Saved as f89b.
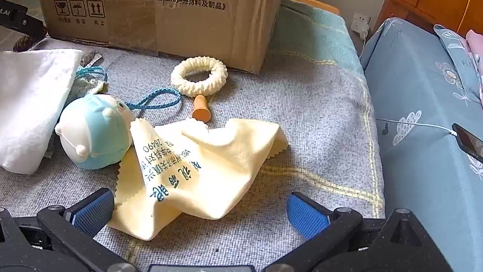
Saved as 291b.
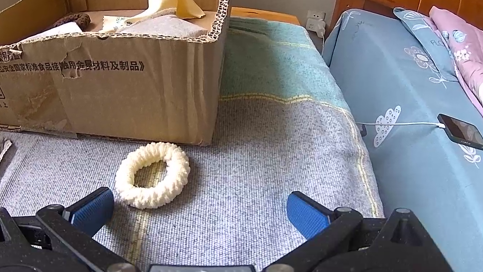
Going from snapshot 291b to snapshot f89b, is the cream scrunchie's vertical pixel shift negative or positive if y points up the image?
positive

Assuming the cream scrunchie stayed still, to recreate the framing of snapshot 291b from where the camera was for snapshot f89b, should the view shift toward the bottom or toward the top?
toward the top

